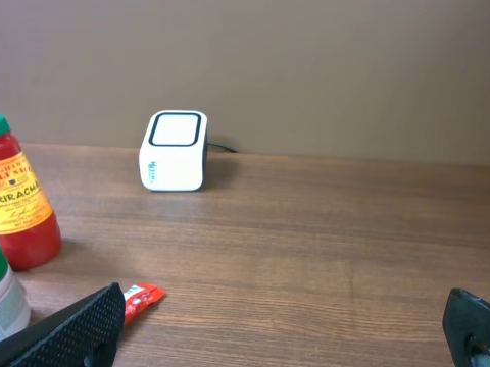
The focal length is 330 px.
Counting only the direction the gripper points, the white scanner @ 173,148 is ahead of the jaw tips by 381 mm.
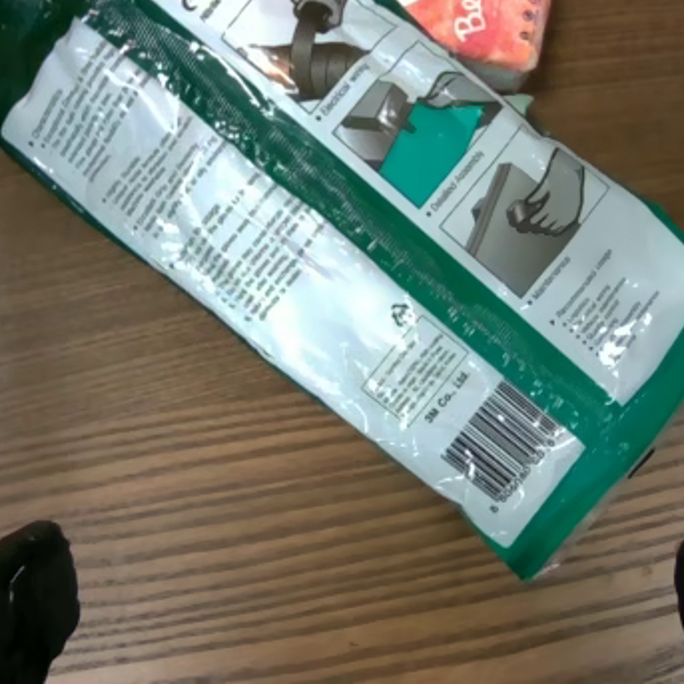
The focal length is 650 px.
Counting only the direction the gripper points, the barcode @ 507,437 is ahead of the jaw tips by 120 mm.
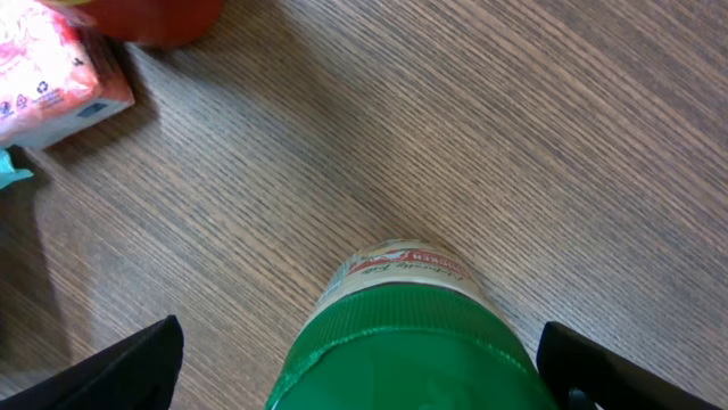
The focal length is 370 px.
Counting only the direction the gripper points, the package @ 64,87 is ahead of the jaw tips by 67 mm.
